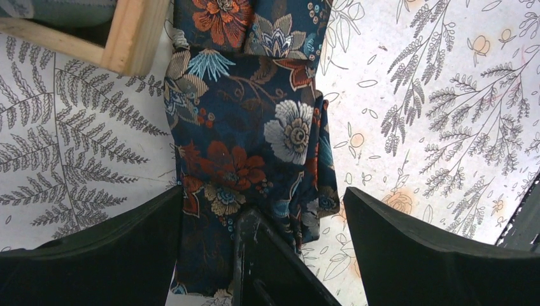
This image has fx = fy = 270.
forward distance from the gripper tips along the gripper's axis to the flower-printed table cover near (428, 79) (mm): 66
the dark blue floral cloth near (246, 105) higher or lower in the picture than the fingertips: higher
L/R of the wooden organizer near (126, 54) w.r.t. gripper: left
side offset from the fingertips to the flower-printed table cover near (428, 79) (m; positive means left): -0.10
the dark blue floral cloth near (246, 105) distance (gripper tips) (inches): 2
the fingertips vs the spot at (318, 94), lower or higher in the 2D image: lower
